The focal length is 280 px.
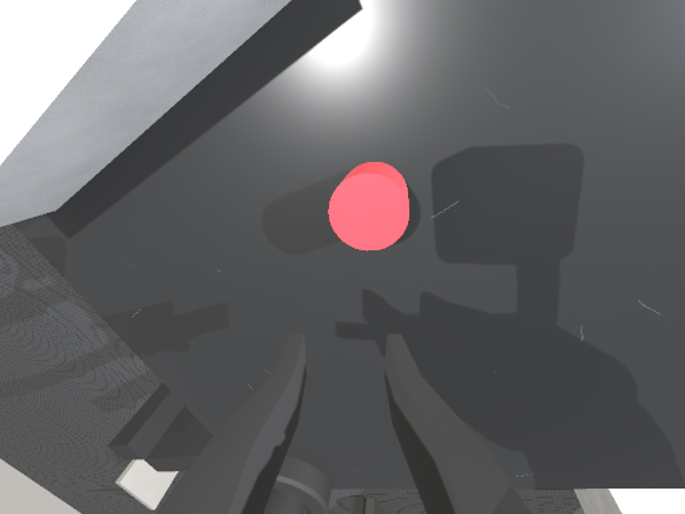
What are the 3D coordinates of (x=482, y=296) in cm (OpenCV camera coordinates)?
(7.6, 2.1, 15.1)

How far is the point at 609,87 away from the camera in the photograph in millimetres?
102

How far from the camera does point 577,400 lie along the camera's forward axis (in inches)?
6.78

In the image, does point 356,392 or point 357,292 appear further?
point 356,392

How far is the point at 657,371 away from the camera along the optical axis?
15.2 cm

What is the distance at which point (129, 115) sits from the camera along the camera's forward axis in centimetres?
11.9

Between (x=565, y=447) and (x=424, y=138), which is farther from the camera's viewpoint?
(x=565, y=447)

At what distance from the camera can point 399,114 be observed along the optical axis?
0.118 meters

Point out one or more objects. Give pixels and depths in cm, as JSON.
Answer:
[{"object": "cylinder", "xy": [369, 206], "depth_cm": 11.2}]

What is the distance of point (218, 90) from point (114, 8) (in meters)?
0.058

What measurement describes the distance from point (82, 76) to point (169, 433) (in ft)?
6.108

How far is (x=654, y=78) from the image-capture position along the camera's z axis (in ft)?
0.323

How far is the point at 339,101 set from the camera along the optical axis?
120mm

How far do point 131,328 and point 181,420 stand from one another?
1663 mm

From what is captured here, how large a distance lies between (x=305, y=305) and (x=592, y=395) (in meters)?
0.182

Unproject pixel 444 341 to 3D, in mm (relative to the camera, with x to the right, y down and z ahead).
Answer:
(62, 52, 170)

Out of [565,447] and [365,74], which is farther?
[565,447]

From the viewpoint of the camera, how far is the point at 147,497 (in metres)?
1.553
